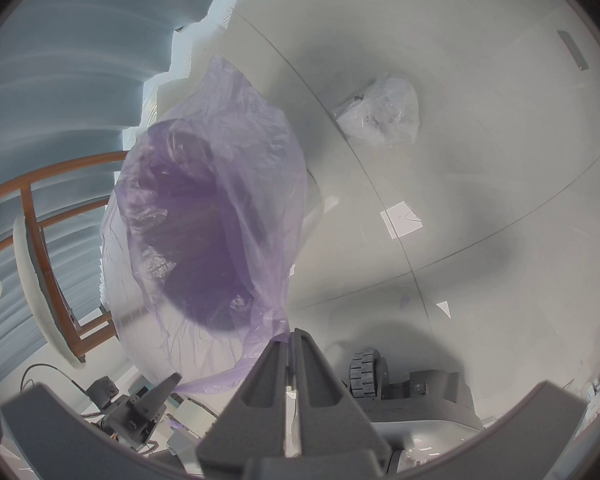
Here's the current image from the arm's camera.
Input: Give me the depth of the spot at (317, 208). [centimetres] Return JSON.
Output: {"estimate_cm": 34.2}
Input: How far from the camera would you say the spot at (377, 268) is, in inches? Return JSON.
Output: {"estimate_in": 13.6}
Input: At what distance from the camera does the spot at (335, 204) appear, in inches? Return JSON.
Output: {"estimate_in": 13.1}
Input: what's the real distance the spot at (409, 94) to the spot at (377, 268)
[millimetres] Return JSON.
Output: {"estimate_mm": 301}
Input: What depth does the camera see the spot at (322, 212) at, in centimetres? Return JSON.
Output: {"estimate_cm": 34.5}
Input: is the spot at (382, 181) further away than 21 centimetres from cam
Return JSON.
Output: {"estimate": true}
